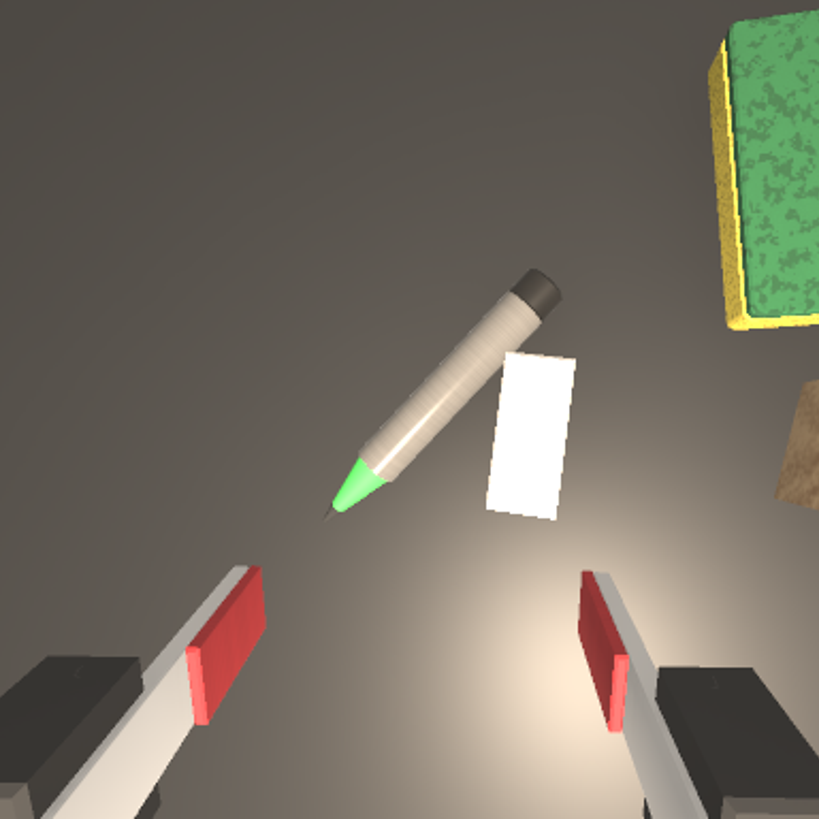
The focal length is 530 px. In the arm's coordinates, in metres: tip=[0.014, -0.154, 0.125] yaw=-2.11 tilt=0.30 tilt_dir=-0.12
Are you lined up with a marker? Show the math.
Marker: pixel (448, 387)
Where the gripper would land: (473, 524)
Error right in the image ~ -0.008 m
Error up in the image ~ 0.054 m
Image right, in the arm's axes = (cos(yaw), sin(yaw)) = (cos(-2.11), sin(-2.11)) = (-0.513, -0.858)
Image up, in the arm's axes = (-sin(yaw), cos(yaw)) = (0.858, -0.513)
Move = error right * image right + error up * image up = -0.008 * (-0.513, -0.858) + 0.054 * (0.858, -0.513) = (0.050, -0.021) m
New position = tip + move = (0.014, -0.154) + (0.050, -0.021) = (0.064, -0.175) m
Distance to move = sqrt(0.050**2 + (-0.021)**2) = 0.054 m
Lined up (within 0.02 m)? 0.054 >= 0.02, so no
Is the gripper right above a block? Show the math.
Block: pixel (530, 434)
Where the gripper would land: (473, 524)
Error right in the image ~ 0.023 m
Error up in the image ~ 0.036 m
Image right, in the arm's axes = (cos(yaw), sin(yaw)) = (cos(-2.11), sin(-2.11)) = (-0.513, -0.858)
Image up, in the arm's axes = (-sin(yaw), cos(yaw)) = (0.858, -0.513)
Move = error right * image right + error up * image up = 0.023 * (-0.513, -0.858) + 0.036 * (0.858, -0.513) = (0.019, -0.038) m
New position = tip + move = (0.014, -0.154) + (0.019, -0.038) = (0.033, -0.192) m
Distance to move = sqrt(0.019**2 + (-0.038)**2) = 0.042 m
Lined up (within 0.02 m)? 0.042 >= 0.02, so no
